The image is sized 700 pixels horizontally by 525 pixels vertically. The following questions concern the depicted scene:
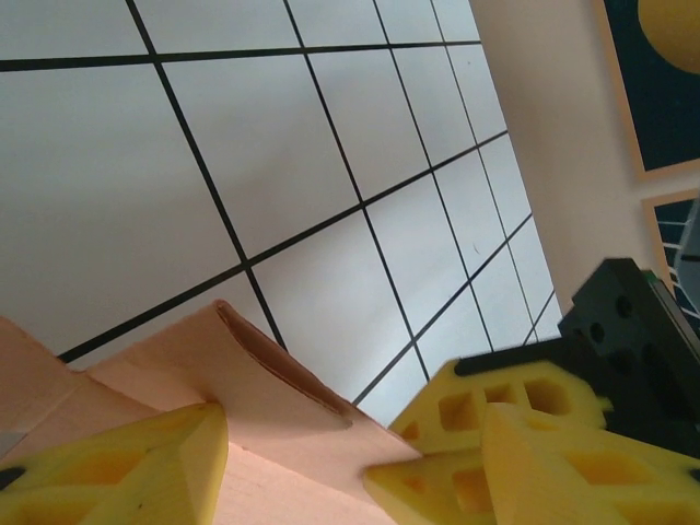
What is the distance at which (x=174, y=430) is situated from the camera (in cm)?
7.6

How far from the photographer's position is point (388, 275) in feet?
0.956

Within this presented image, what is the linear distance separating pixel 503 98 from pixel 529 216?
0.148 m

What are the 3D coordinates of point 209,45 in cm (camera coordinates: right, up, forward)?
(-6.8, 10.8, 21.1)

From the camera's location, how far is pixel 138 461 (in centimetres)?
7.1

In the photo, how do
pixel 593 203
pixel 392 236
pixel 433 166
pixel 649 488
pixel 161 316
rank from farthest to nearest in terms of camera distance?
pixel 593 203 → pixel 433 166 → pixel 392 236 → pixel 161 316 → pixel 649 488

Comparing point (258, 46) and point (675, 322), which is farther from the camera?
point (258, 46)

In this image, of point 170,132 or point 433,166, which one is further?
point 433,166

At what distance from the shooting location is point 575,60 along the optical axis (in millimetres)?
476

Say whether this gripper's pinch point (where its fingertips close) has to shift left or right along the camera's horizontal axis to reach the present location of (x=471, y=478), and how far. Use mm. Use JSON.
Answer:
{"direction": "right", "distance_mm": 31}

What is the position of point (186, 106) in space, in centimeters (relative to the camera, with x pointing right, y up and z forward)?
(-7.4, 7.3, 19.8)

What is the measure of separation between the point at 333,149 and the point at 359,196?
1.34 inches

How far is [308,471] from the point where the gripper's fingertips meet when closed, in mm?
37

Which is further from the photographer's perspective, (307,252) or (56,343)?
(307,252)

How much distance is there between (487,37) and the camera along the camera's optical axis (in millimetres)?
510

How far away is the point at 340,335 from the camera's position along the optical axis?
250mm

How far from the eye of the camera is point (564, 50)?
0.478 m

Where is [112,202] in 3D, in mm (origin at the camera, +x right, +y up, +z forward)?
(-92, 24, 168)

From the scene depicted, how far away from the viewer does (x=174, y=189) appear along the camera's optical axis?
188mm

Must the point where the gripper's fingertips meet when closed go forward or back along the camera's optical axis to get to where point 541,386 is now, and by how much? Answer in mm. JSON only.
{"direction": "forward", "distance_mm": 25}

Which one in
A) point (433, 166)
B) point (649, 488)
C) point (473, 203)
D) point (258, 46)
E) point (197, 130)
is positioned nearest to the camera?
point (649, 488)

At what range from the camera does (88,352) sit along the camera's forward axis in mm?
155

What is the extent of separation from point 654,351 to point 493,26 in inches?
19.64

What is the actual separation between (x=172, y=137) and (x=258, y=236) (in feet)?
0.197

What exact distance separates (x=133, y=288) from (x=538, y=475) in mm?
155

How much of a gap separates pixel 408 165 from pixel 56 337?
9.92 inches

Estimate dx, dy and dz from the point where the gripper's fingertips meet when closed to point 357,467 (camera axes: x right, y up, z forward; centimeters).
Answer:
(0.1, -2.2, 2.5)
